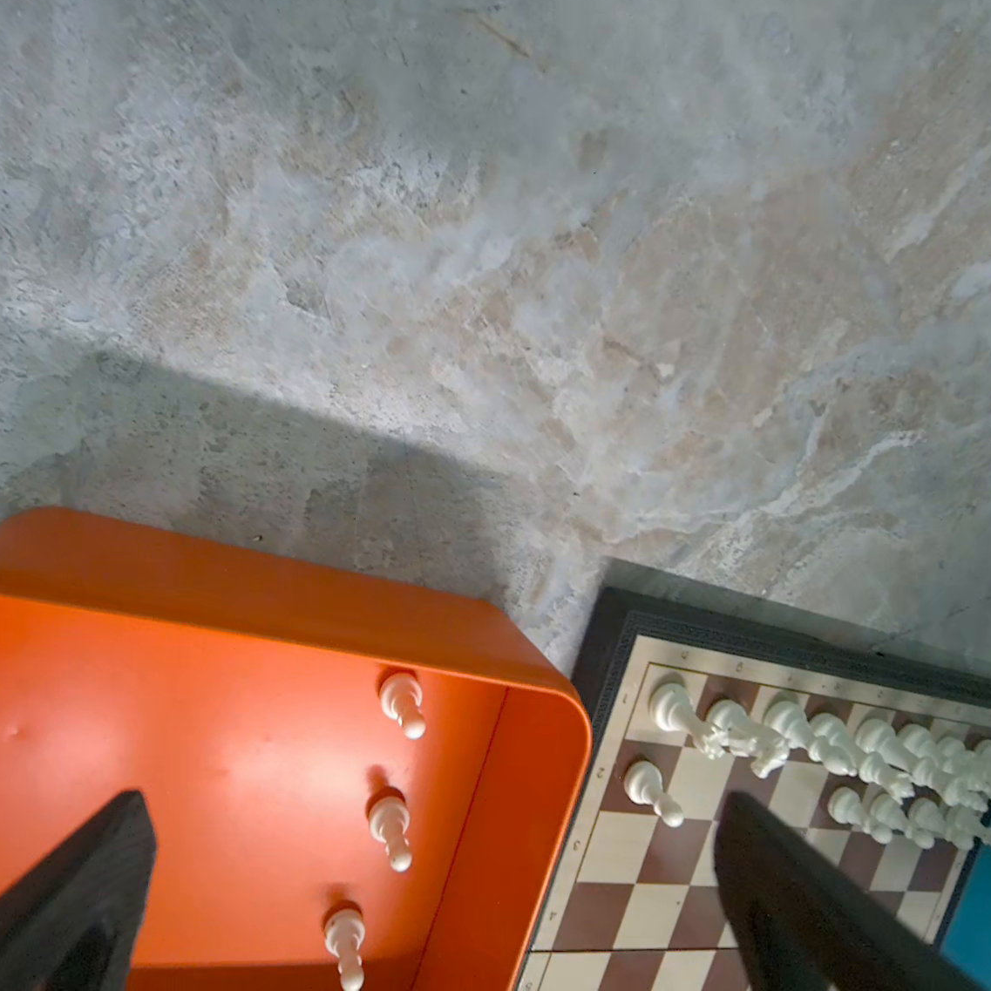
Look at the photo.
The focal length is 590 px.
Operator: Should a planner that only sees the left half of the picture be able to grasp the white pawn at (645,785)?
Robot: no
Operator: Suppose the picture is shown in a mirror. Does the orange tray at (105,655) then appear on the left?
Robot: no
